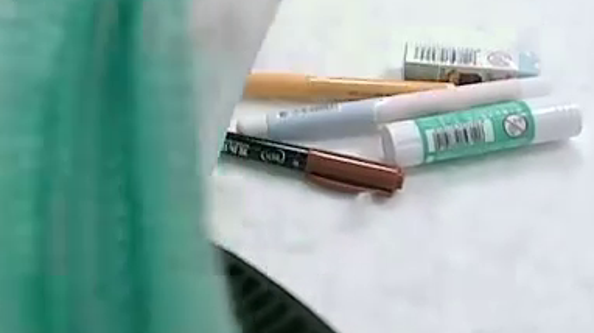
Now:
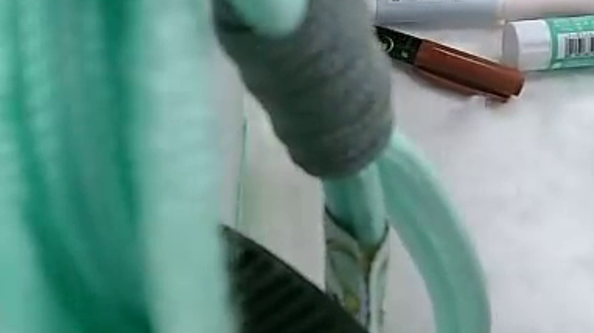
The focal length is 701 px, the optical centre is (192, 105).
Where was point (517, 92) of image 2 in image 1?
[399, 186]
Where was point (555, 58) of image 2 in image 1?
[427, 152]
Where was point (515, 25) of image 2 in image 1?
[389, 127]
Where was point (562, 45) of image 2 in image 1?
[430, 140]
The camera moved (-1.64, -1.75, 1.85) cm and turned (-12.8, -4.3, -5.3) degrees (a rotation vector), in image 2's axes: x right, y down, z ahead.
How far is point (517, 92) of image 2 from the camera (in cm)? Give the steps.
Same point in image 1: (399, 186)
Lens distortion: small
Corrected for the turn = (399, 186) rotated by (12.8, 4.3, 5.3) degrees = (455, 51)
Shift in x = 455 − 517 = -62 px
Pixels from centre = 455 − 192 = 263 px
Depth = (focal length × move right − pixels from centre × move ahead) ÷ shift = (701 × (-1.64) − 263 × 1.85) ÷ (-62) = (-1149.64 − 486.55) ÷ (-62) = -1636.19 ÷ (-62) = 26.4 cm
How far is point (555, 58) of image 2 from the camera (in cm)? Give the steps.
Same point in image 1: (427, 152)
Lens distortion: small
Corrected for the turn = (427, 152) rotated by (12.8, 4.3, 5.3) degrees = (491, 19)
Shift in x = 491 − 555 = -64 px
Pixels from centre = 491 − 192 = 299 px
Depth = (focal length × move right − pixels from centre × move ahead) ÷ shift = (701 × (-1.64) − 299 × 1.85) ÷ (-64) = (-1149.64 − 553.15) ÷ (-64) = -1702.79 ÷ (-64) = 26.6 cm
